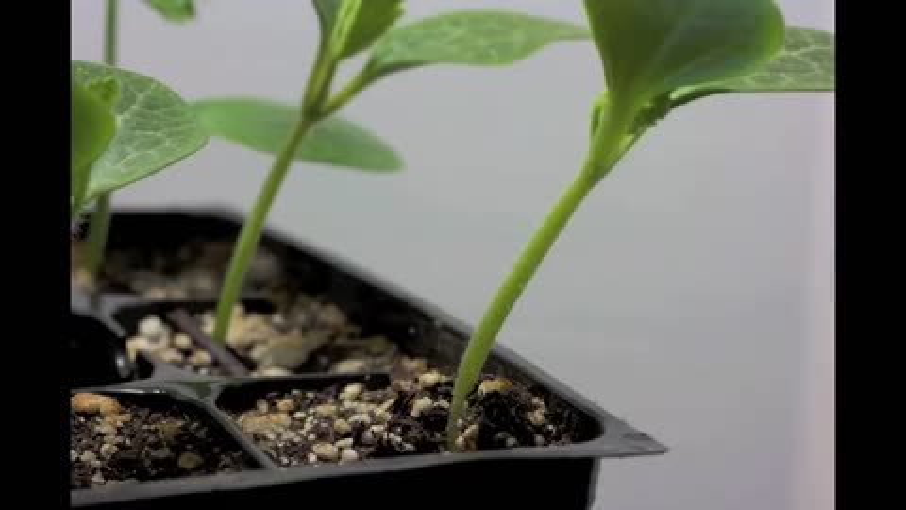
does the curved stem located at (538, 250) sit further than 0.17 m away from the lens
Answer:
yes
Estimate the distance between the camera and the broad green leaf located at (467, 40). (Unit: m)
Answer:
0.349 m
Depth of the spot at (318, 397) from the viewer? (Unit: m)
Answer:
0.335 m
Looking at this photo, what's the depth of the spot at (82, 112)? (Unit: m)
Answer:
0.268 m
Estimate how far from the lens the spot at (453, 84) is. (Unit: m)
Answer:
0.464 m
Is the spot at (803, 418) less than 0.7 m from the camera?
Answer:
yes
What is the direct line distance between the curved stem located at (538, 250) and the broad green leaf located at (467, 40)? (Unit: m)
Answer:
0.069 m
